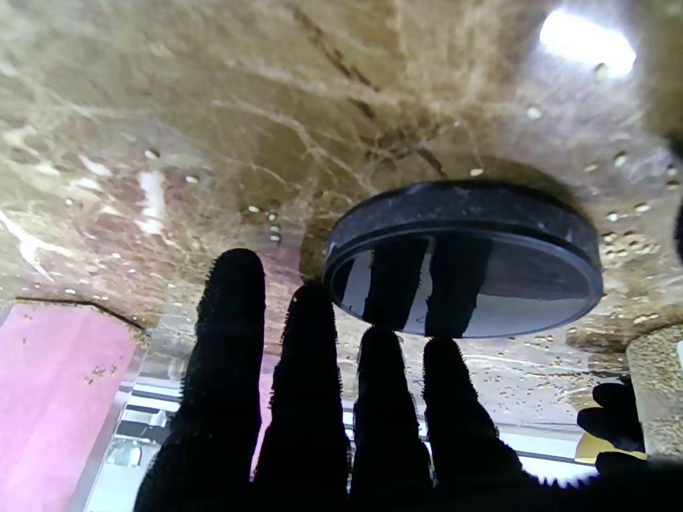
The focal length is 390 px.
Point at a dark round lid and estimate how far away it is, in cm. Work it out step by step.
Position in the image: (462, 260)
Opposite edges: (326, 259), (598, 259)
Size in the image = 598 − 326 = 272 px
Actual size ≈ 7.3 cm
Depth = focal length × actual size / size in the image = 390 × 7.3 / 272 = 10.5 cm
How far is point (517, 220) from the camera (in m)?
0.088
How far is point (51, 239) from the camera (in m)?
0.143
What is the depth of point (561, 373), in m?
0.250
